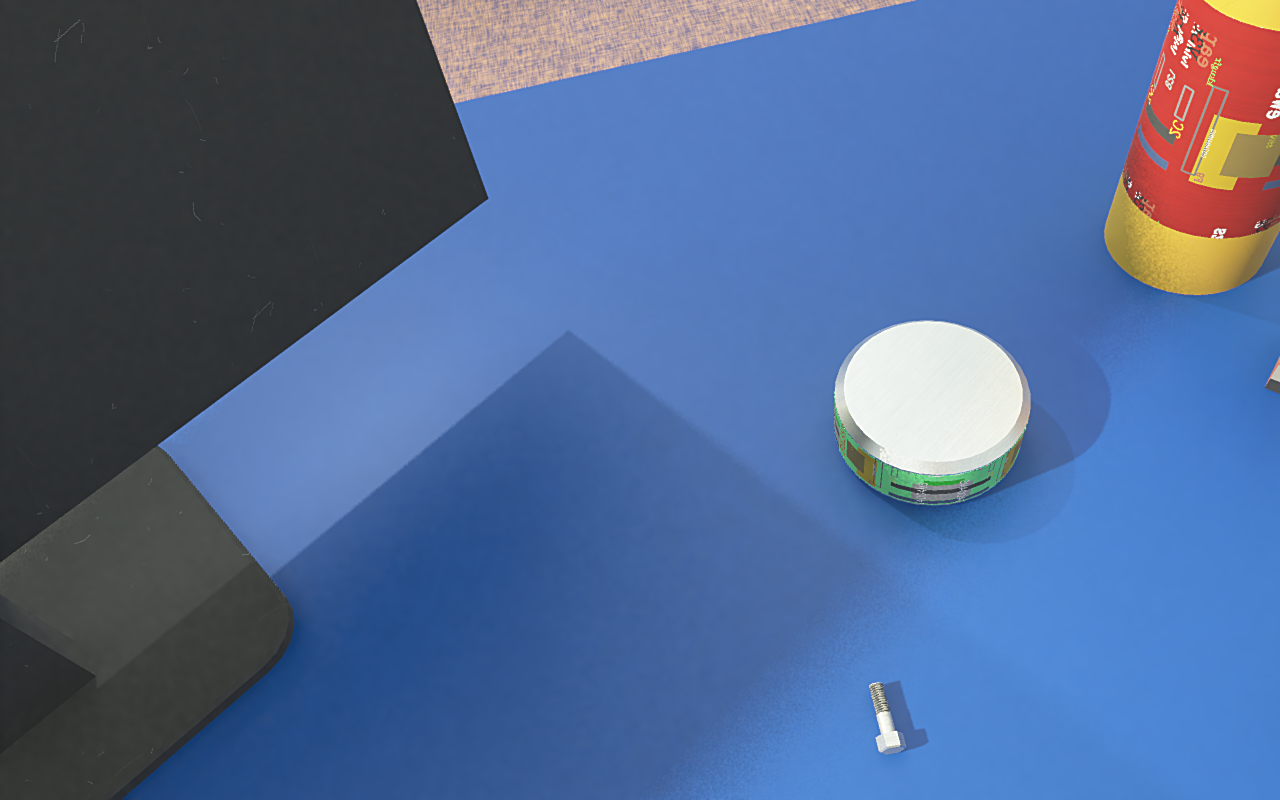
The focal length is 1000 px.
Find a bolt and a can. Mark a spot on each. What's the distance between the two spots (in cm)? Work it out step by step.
Bolt: pixel (885, 722), depth: about 39.3 cm
Can: pixel (930, 412), depth: about 44.0 cm
Gap across the image: about 12.5 cm
Depth gap = 44.0 - 39.3 = 4.7 cm
Distance = sqrt(gap across the image^2 + depth gap^2) = sqrt(12.5^2 + 4.7^2) = 13.4 cm
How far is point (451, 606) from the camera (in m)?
0.458
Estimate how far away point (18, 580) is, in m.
0.489
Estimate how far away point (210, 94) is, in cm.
37.3
